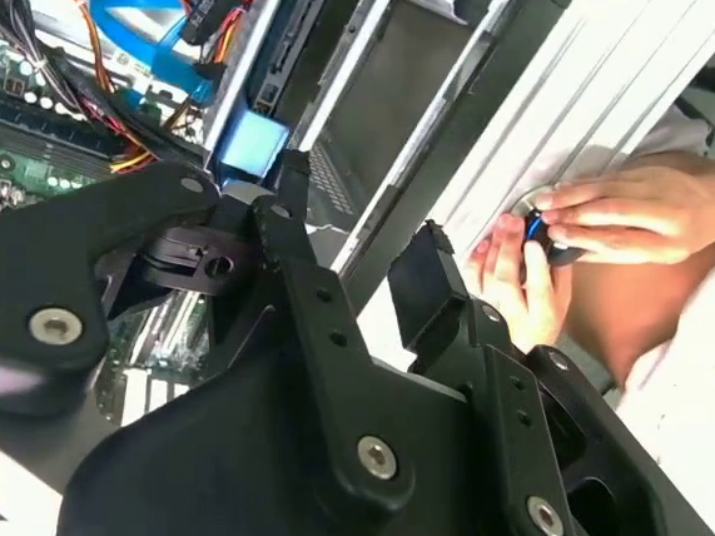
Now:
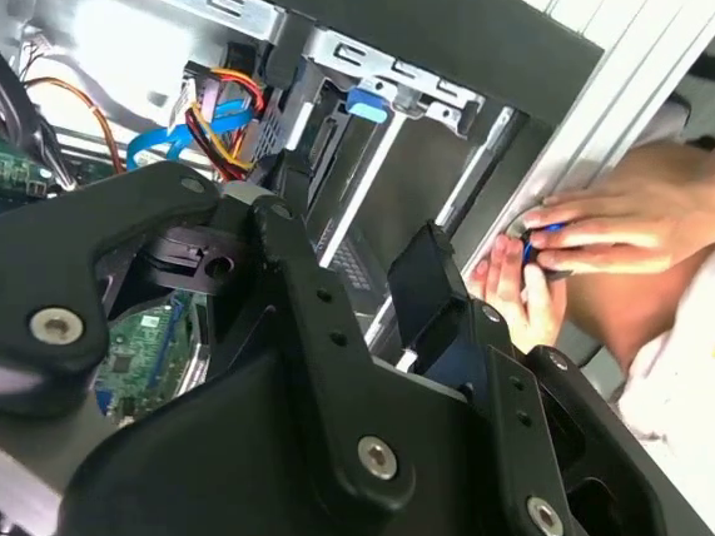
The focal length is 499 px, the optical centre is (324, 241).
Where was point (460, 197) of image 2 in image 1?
[453, 87]
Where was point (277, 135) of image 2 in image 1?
[259, 10]
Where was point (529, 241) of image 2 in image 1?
[536, 217]
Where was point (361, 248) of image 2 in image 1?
[349, 180]
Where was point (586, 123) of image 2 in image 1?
[602, 98]
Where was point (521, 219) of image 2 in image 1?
[529, 199]
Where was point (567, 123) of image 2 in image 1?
[582, 96]
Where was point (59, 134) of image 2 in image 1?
[44, 33]
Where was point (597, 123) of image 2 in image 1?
[614, 100]
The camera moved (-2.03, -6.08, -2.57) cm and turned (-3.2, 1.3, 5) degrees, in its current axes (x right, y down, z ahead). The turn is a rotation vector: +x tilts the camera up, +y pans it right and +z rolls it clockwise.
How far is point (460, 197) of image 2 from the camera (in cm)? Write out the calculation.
In image 1: (453, 87)
Lens distortion: small
Corrected for the turn = (453, 87) rotated by (3.2, -1.3, -5) degrees = (428, 46)
Shift in y = 46 - 197 = -151 px
Pixels from centre = 46 - 241 = -195 px
Depth = (focal length * move down - pixels from centre * move ahead) / shift = (499 * (-6.08) - (-195) * (-2.57)) / (-151) = (-3033.92 - 501.15) / (-151) = -3535.07 / (-151) = 23.4 cm
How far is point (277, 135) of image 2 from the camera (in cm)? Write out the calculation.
In image 1: (259, 10)
Lens distortion: small
Corrected for the turn = (259, 10) rotated by (3.2, -1.3, -5) degrees = (224, -18)
Shift in y = -18 - 135 = -153 px
Pixels from centre = -18 - 241 = -259 px
Depth = (focal length * move down - pixels from centre * move ahead) / shift = (499 * (-6.08) - (-259) * (-2.57)) / (-153) = (-3033.92 - 665.63) / (-153) = -3699.55 / (-153) = 24.2 cm
